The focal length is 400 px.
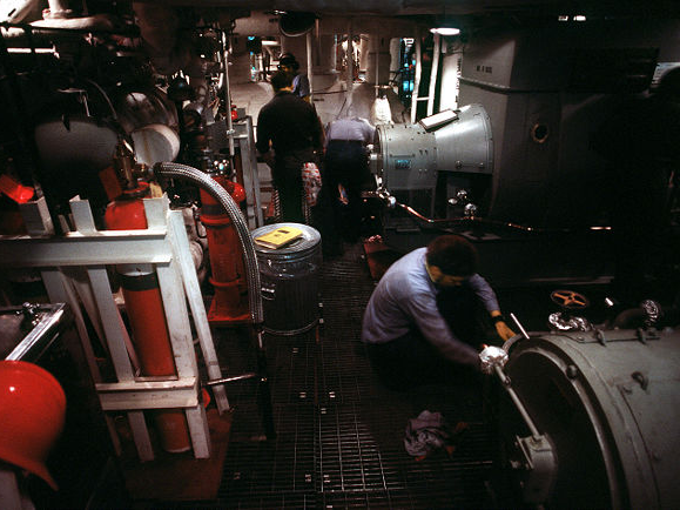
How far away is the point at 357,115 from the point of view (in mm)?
10557

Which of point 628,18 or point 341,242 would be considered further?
point 341,242

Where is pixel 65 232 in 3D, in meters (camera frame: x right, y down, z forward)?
(-1.62, -0.14, 2.31)

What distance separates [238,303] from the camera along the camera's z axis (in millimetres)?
4443

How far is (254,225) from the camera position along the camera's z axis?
5.66 m

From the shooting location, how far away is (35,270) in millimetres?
2459

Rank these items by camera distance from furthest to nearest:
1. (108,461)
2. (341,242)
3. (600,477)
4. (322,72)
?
(322,72) > (341,242) > (108,461) > (600,477)

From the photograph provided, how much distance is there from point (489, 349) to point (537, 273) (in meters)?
3.24

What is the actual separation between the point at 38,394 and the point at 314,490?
210 centimetres

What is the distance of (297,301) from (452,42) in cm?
568

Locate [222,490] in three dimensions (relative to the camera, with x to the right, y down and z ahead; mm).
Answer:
(-810, 1622, 2723)

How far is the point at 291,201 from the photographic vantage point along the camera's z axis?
19.2 ft

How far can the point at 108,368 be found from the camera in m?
2.96

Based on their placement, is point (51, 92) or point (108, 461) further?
point (51, 92)

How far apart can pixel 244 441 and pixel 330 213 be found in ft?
16.0

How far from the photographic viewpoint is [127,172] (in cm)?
247

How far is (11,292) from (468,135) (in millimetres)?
4628

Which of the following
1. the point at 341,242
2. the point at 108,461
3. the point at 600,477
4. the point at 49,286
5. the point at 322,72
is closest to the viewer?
the point at 600,477

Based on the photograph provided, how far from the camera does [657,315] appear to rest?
8.09 feet

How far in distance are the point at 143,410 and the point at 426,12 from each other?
410 centimetres

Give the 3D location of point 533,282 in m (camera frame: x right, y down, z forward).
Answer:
(2.43, 0.35, 5.03)

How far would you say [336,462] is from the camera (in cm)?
293

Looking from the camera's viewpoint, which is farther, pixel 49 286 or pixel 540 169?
pixel 540 169
